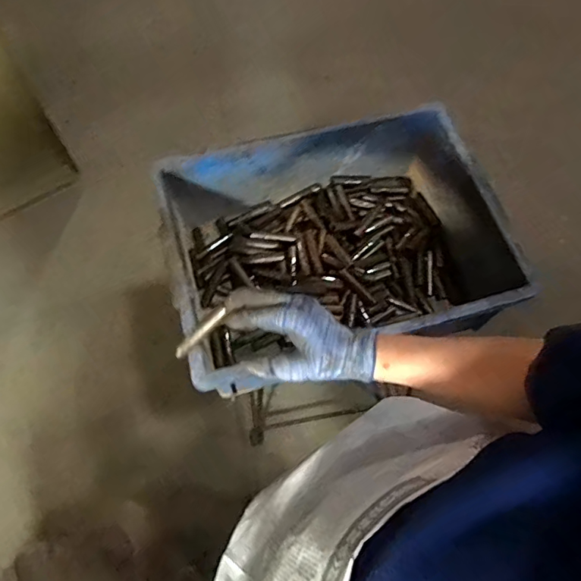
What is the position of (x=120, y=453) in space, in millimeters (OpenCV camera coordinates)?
(-492, 470, 1394)

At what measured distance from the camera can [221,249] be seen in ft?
2.72

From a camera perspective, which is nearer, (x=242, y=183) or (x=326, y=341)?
(x=326, y=341)

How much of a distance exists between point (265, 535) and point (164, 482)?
0.86m

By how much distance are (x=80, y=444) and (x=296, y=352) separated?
1192 millimetres

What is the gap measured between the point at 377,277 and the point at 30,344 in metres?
1.21

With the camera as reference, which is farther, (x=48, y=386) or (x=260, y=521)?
(x=48, y=386)

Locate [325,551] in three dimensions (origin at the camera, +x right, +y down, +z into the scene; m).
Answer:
(0.027, 0.208, 0.385)

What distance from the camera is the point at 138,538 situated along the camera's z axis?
1.30 meters

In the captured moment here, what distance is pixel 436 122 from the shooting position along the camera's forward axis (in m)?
0.77

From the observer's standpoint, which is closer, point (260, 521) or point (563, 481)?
point (563, 481)

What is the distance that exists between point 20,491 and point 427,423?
130.6cm

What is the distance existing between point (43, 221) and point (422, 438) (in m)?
1.50

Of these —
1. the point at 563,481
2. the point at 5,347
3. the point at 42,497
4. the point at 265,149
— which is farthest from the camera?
the point at 5,347

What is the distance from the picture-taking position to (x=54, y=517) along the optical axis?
1331 millimetres

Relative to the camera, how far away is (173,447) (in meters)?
1.41

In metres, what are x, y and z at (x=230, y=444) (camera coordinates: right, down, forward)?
(-0.176, 0.457, 1.430)

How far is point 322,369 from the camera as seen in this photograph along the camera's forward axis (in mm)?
465

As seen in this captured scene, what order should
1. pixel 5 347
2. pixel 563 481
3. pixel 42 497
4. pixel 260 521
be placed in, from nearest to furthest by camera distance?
pixel 563 481, pixel 260 521, pixel 42 497, pixel 5 347

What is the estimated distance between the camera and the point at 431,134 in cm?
76.6

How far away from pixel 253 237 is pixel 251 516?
431mm

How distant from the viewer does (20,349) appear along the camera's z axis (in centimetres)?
150.8

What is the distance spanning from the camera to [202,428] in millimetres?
1436
